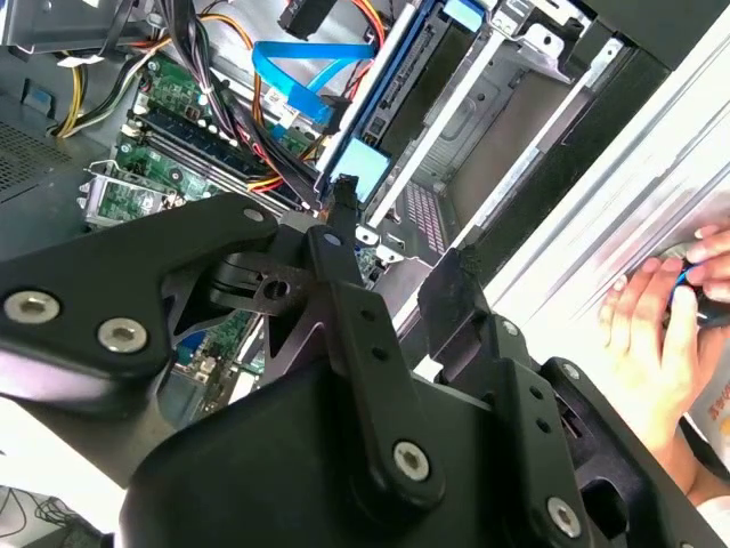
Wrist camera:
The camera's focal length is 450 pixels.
Comparing pixel (353, 306) with pixel (144, 343), the nearer to the camera is pixel (144, 343).
In this photo, of pixel (502, 298) and pixel (91, 412), the more distant one is pixel (502, 298).
In this image, the depth of pixel (686, 379) is roughly 384 mm.
Along the camera's viewing axis, pixel (465, 438) is 80 mm out.
Going straight from pixel (465, 438) to pixel (388, 517) covers 26 mm.
In this image, the depth of pixel (388, 517) is roughly 60 mm.
The distance separating pixel (353, 306) and pixel (144, 343) is roughly 38 mm.
